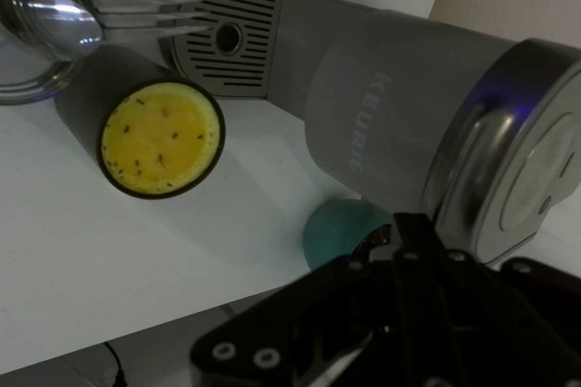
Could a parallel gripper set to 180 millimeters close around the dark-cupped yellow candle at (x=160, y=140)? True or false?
True.
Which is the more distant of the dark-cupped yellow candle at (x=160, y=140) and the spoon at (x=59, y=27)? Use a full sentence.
Comparing how far the dark-cupped yellow candle at (x=160, y=140) and the spoon at (x=59, y=27) are from the camera, the farther is the dark-cupped yellow candle.
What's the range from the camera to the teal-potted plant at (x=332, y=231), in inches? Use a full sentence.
The range from the camera to the teal-potted plant at (x=332, y=231) is 22.4 inches.
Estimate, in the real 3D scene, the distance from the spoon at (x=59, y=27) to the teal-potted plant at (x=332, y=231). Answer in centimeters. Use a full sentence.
A straight line from the spoon at (x=59, y=27) to the teal-potted plant at (x=332, y=231) would be 43.2 centimeters long.
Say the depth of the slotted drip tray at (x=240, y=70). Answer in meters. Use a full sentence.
In camera coordinates, the slotted drip tray at (x=240, y=70) has a depth of 0.377 meters.
